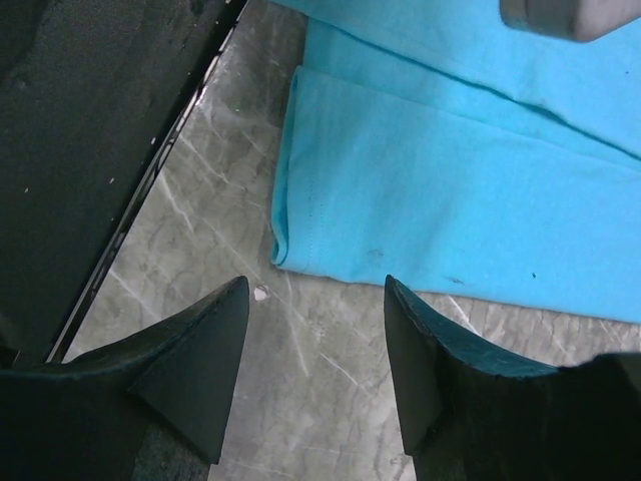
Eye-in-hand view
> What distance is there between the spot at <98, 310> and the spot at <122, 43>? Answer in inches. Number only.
5.0
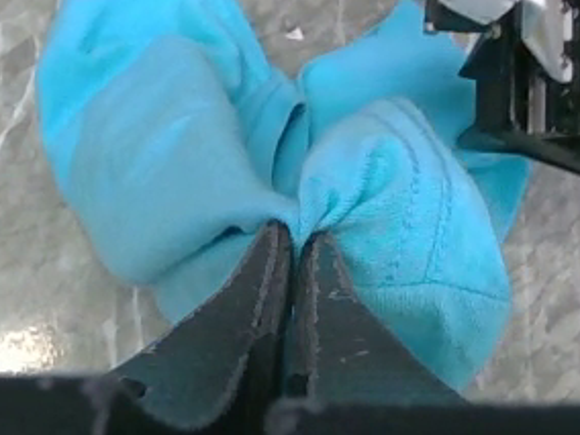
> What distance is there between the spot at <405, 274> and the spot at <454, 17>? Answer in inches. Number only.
5.0
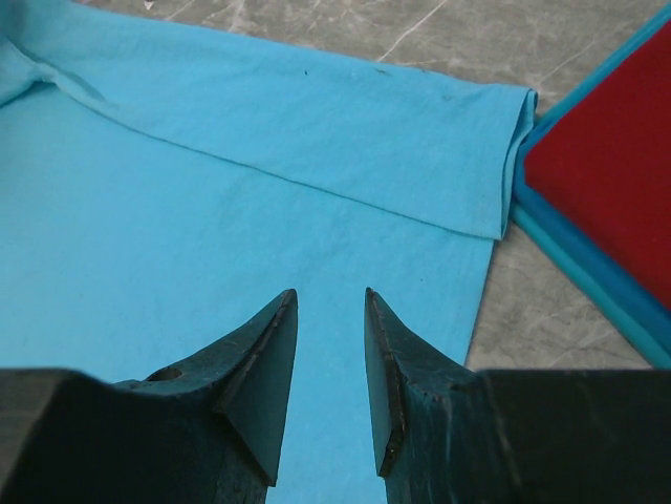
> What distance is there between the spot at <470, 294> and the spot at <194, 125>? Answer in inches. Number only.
9.6
